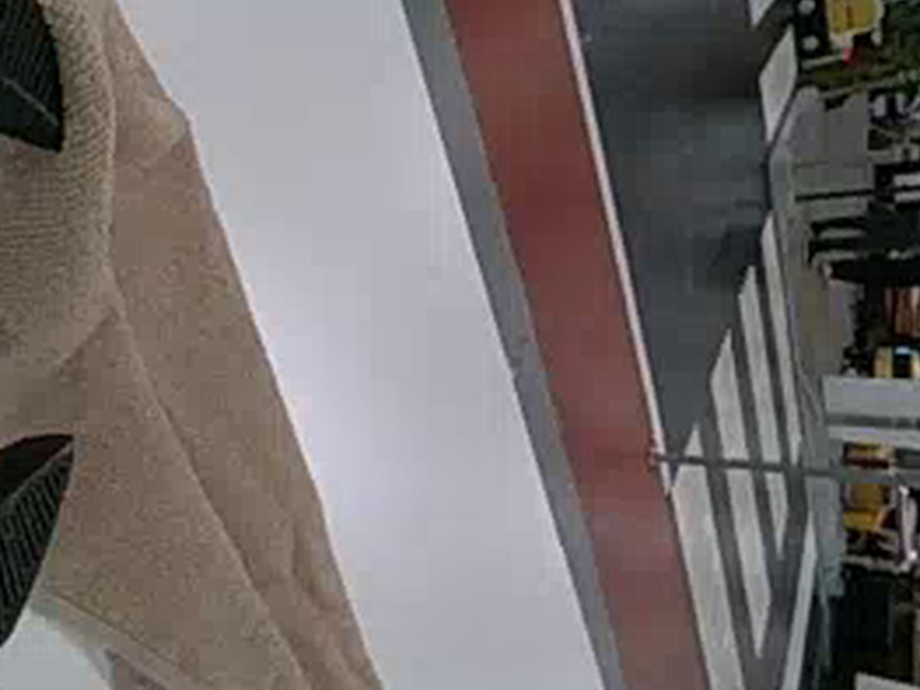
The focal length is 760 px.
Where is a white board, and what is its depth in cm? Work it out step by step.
Pixel: (865, 397)
Edges: (885, 445), (888, 378)
Apparent size = √((888 − 885)² + (445 − 378)²) = 67 px
True size ≈ 57.2 cm
Depth = focal length × true size / apparent size = 760 × 57.2 / 67 = 648.8 cm
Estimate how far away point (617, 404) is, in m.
3.07
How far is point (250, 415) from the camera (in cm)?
34.8
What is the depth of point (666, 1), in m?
3.89
